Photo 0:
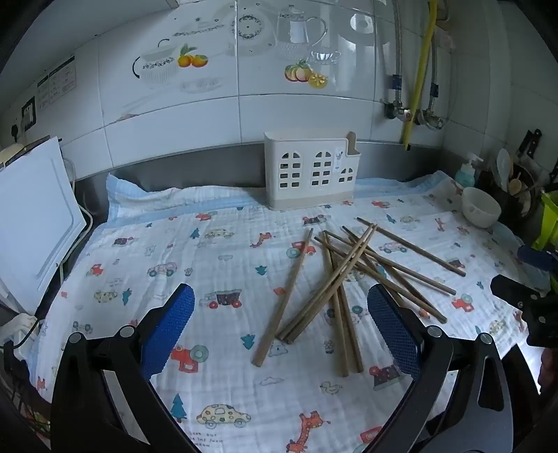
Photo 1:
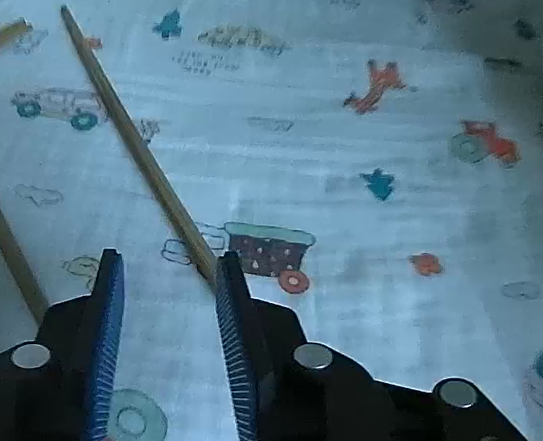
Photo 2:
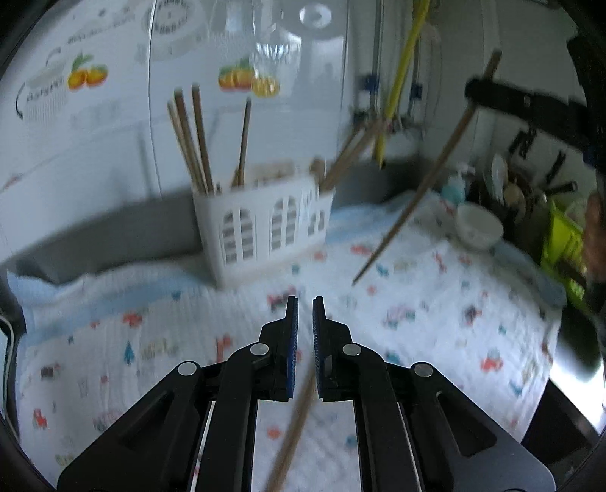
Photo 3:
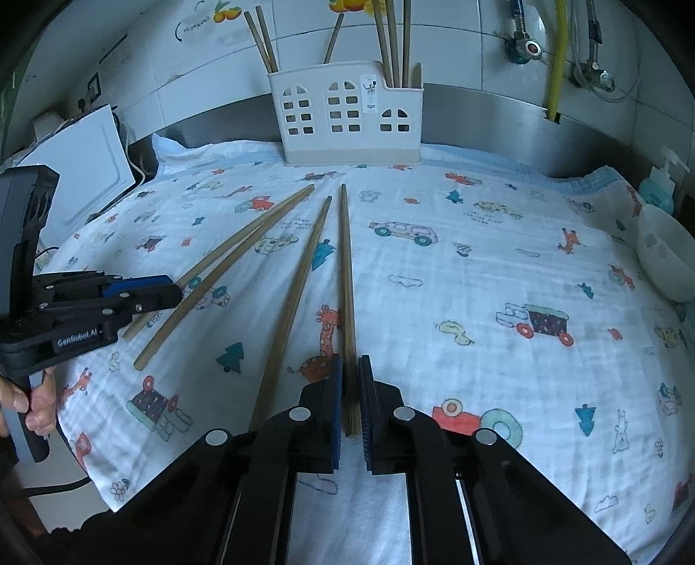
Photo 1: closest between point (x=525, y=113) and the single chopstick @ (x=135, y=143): The single chopstick @ (x=135, y=143)
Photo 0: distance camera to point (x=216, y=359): 18.6 cm
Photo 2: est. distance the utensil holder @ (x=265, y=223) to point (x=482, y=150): 67.0 cm
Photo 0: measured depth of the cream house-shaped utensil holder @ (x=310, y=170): 38.4 cm
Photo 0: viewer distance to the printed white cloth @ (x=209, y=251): 32.4 cm
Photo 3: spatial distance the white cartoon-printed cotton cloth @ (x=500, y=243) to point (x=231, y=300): 20.8 cm
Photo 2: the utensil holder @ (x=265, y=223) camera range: 27.4 cm
